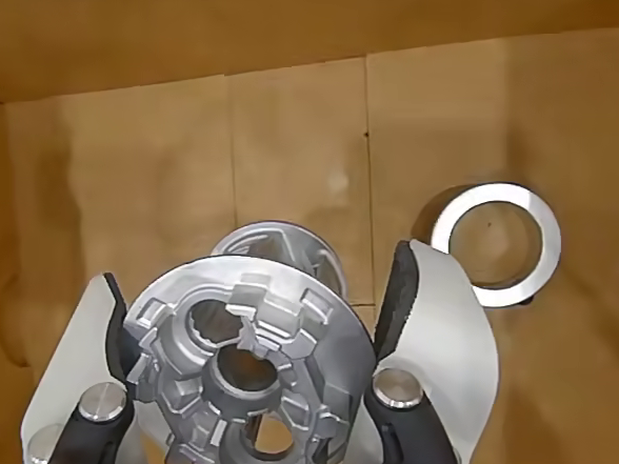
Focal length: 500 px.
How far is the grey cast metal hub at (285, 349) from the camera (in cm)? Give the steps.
Physical size: about 4.8 cm
Opposite edges: (153, 402), (359, 320)
Size in the image = sqrt((359 - 153)^2 + (402 - 320)^2) = 222 px
Depth = focal length * physical size / size in the image = 500 * 4.8 / 222 = 10.8 cm
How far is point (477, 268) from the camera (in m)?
0.215
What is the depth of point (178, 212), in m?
0.240
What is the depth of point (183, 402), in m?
0.112
